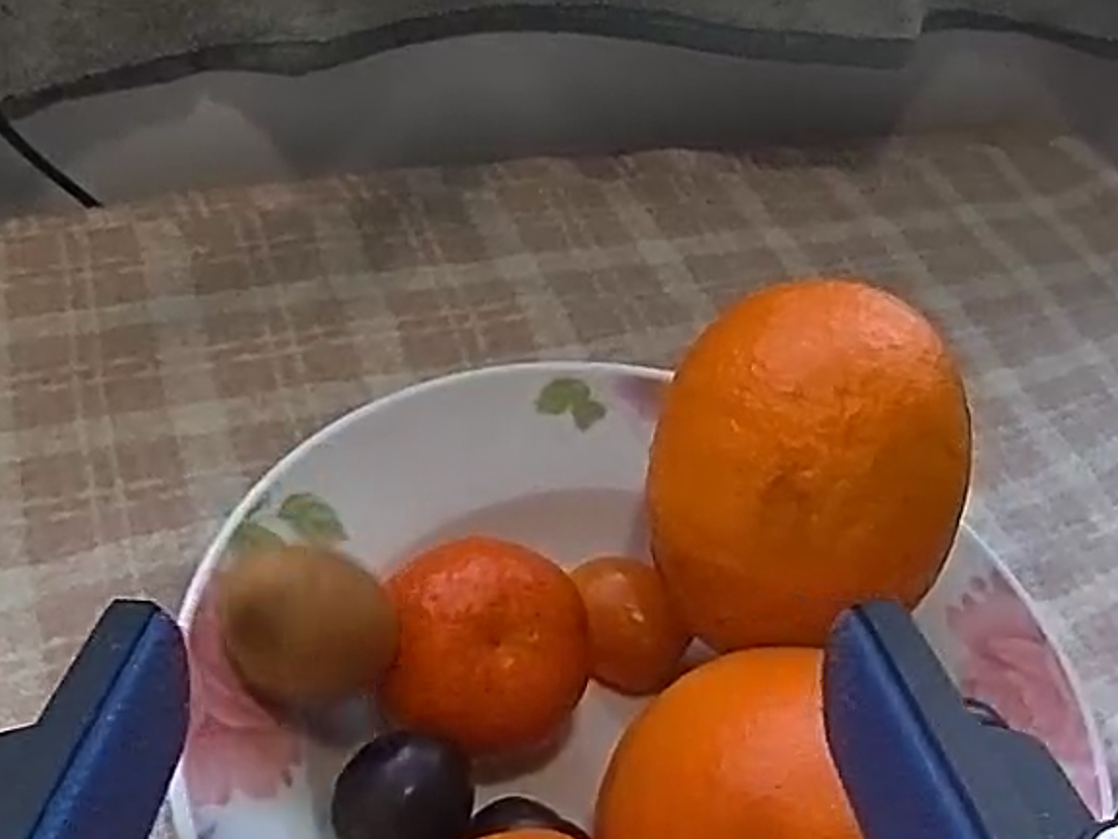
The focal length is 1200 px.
Input: Estimate how far from the lens the small tan fruit is.
a. 190mm
b. 92mm
c. 394mm
Output: a. 190mm
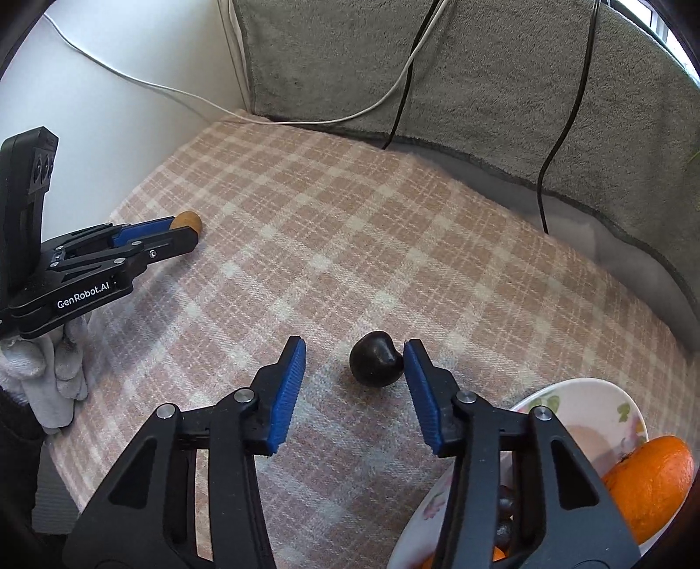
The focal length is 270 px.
Input: Estimate how far from the lens the dark cherry located at (375, 360) is.
a. 84mm
b. 121mm
c. 174mm
d. 59mm
Output: b. 121mm
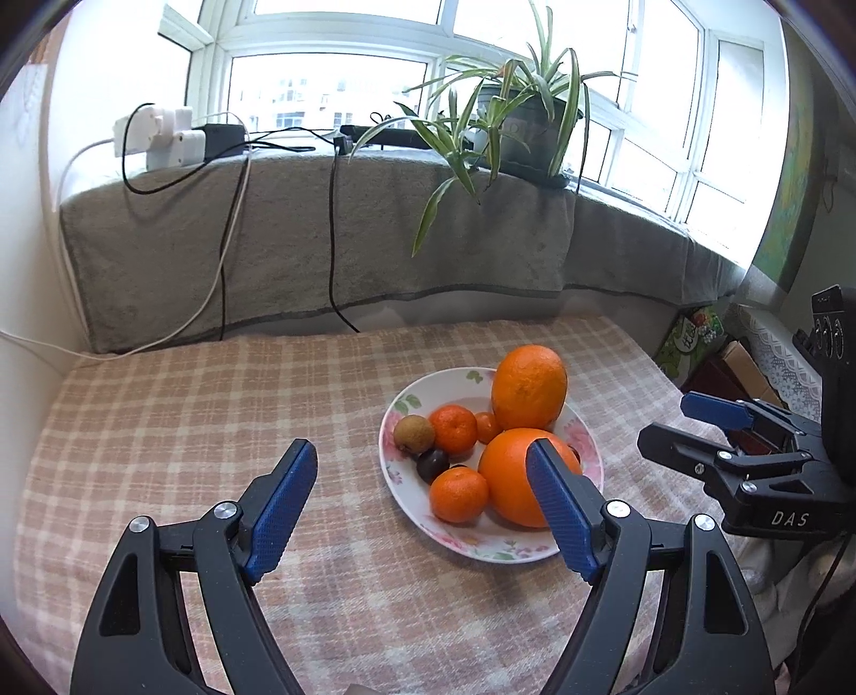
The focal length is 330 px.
Input: Estimate how far from the lens the grey towel-covered ledge is.
a. 419mm
b. 249mm
Output: b. 249mm
